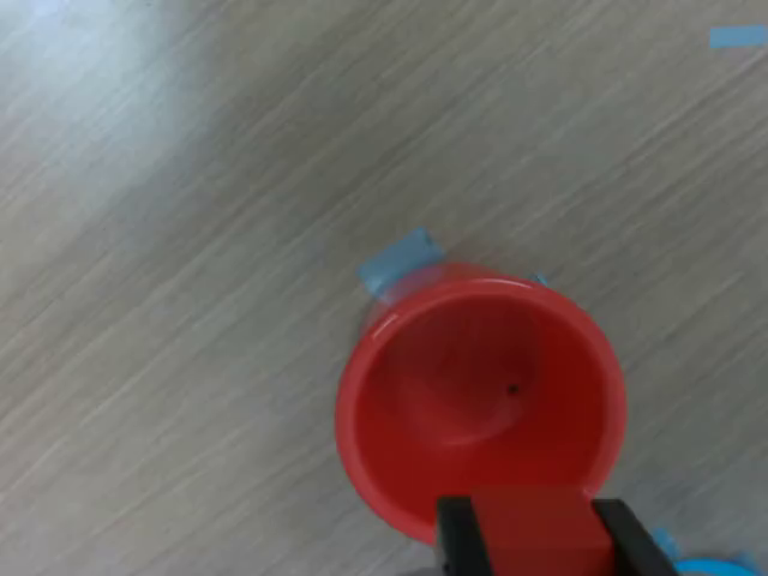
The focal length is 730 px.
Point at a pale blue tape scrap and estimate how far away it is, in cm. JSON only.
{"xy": [417, 251], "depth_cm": 30.2}
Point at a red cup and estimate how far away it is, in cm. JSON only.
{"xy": [481, 381], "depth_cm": 30.9}
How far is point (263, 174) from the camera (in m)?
0.292
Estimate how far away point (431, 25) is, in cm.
28.4
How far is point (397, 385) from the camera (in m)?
0.306
